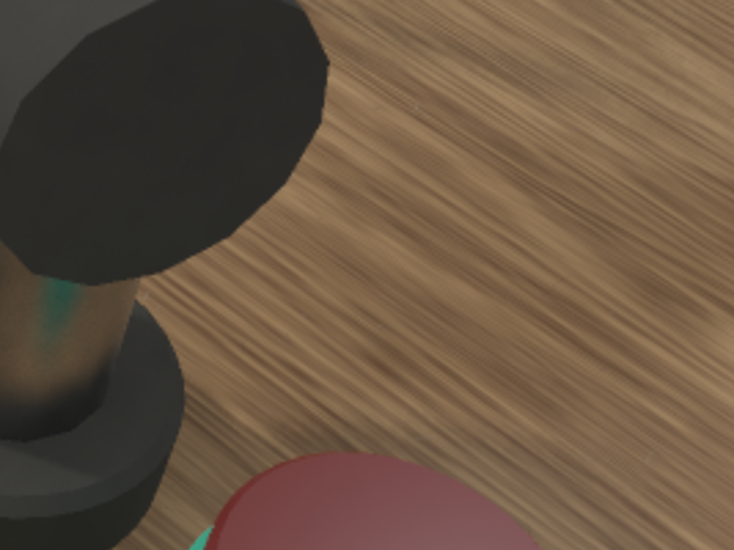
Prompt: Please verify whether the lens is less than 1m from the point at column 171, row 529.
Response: yes

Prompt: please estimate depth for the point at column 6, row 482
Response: 0.386m

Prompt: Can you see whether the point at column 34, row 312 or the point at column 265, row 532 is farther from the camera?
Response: the point at column 34, row 312

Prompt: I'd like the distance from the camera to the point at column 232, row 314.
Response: 0.512m

